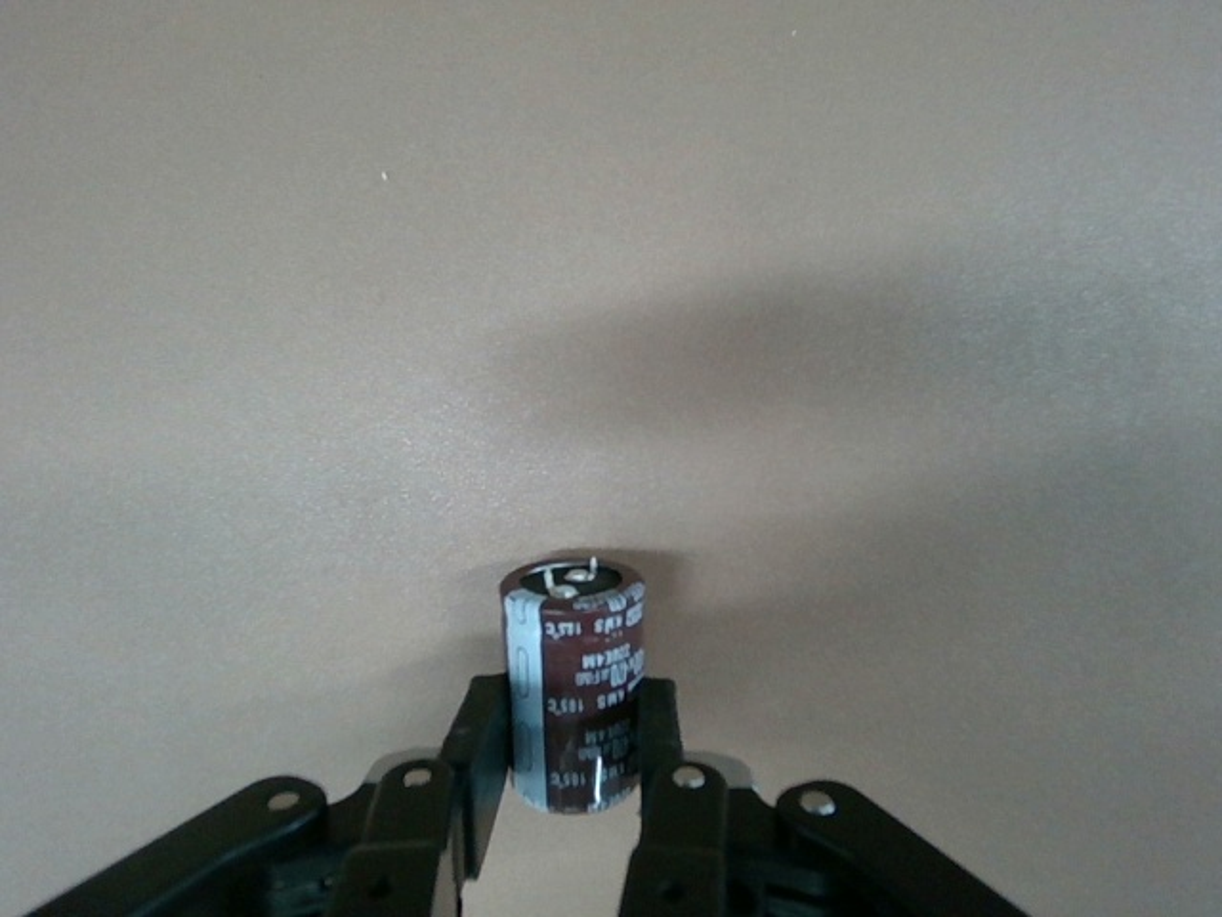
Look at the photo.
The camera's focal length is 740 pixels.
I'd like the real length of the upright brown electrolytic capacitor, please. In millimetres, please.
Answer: Looks like 53 mm.
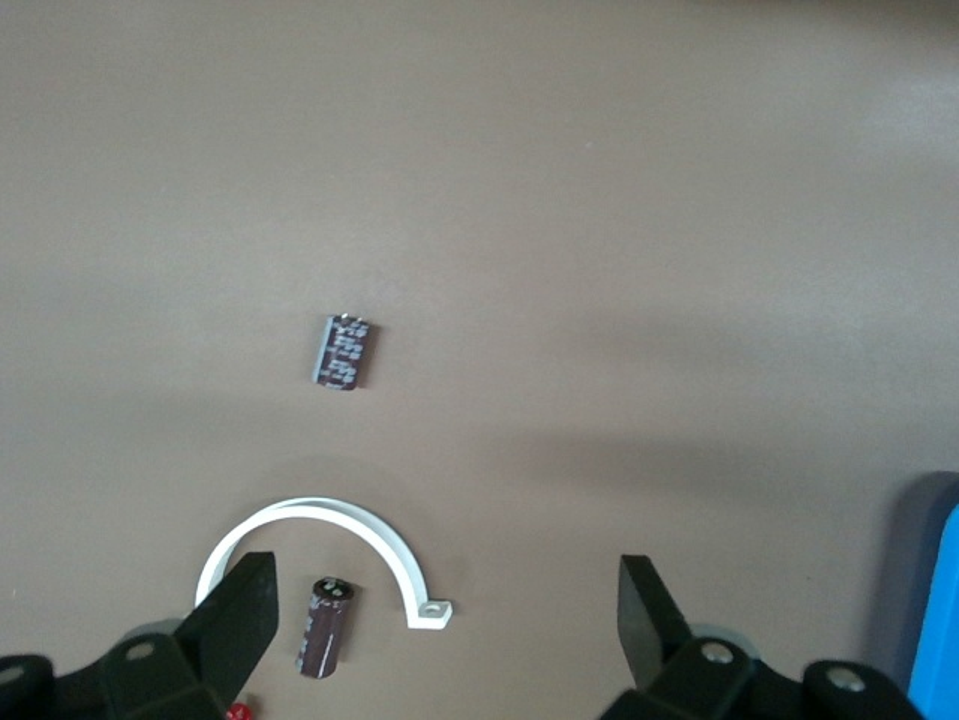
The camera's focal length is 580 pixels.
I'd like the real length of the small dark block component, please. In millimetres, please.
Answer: Looks like 50 mm.
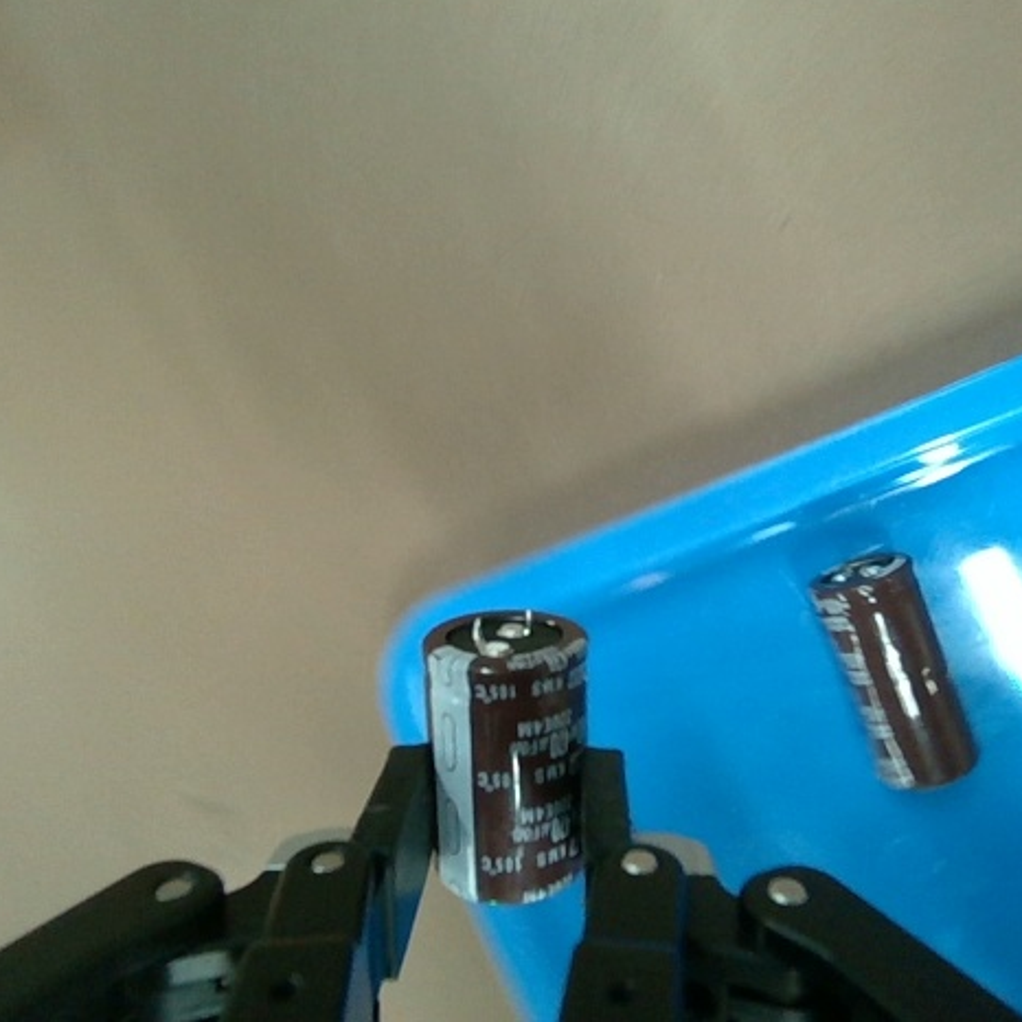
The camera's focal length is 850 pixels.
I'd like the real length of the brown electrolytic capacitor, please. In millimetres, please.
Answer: Looks like 52 mm.
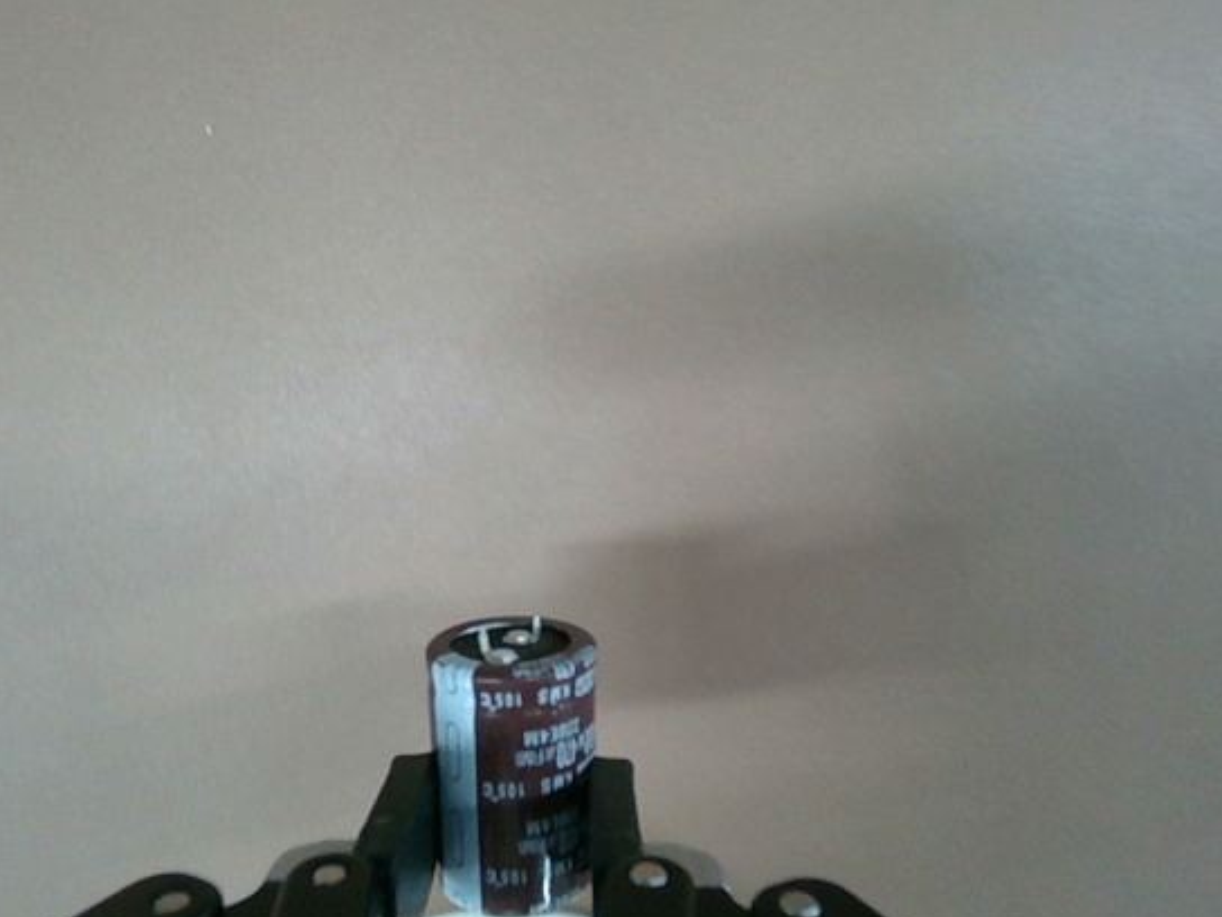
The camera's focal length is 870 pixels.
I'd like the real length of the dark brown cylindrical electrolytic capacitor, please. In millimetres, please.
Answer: Looks like 50 mm.
